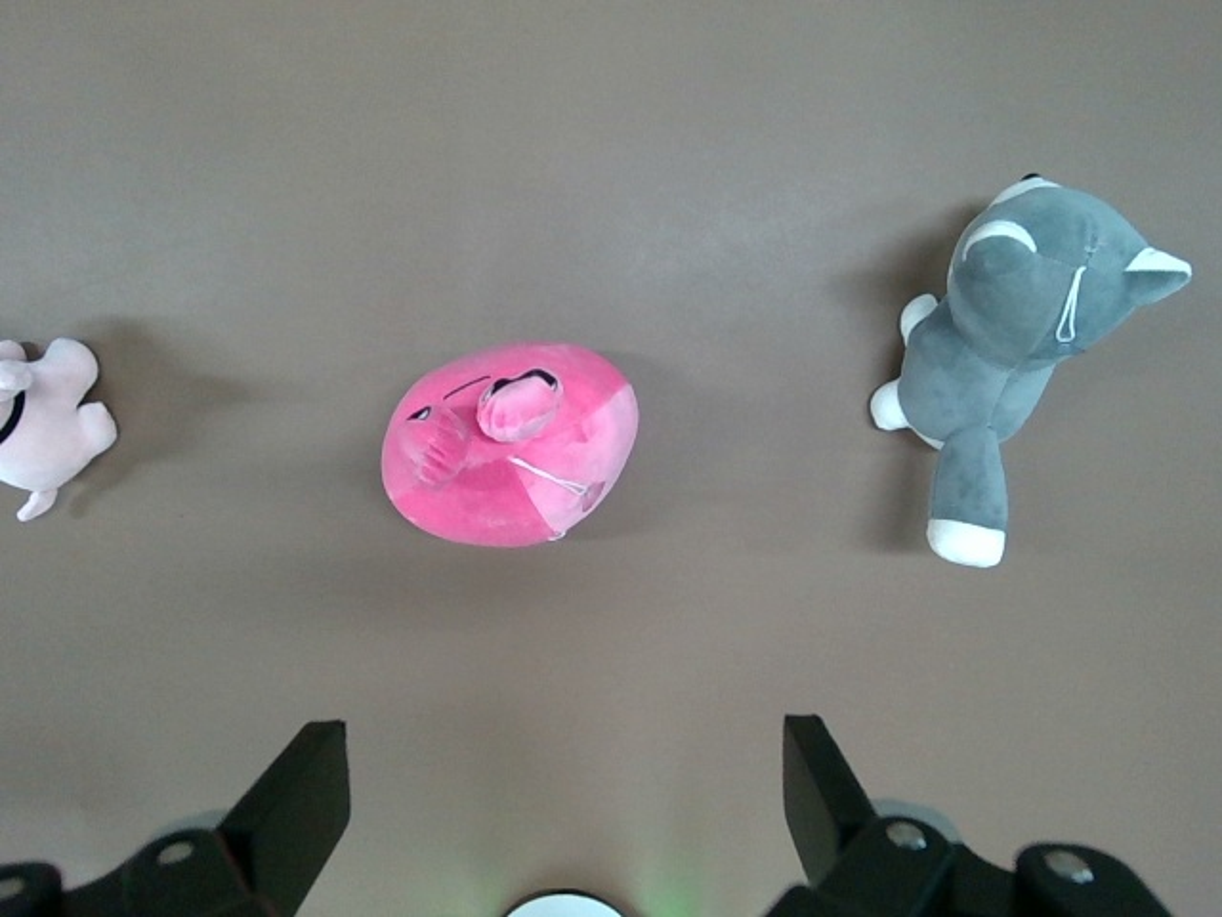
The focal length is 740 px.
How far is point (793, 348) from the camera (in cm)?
60.4
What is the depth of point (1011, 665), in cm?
65.1
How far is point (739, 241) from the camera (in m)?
0.590
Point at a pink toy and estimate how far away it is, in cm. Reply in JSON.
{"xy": [506, 444], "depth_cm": 46.4}
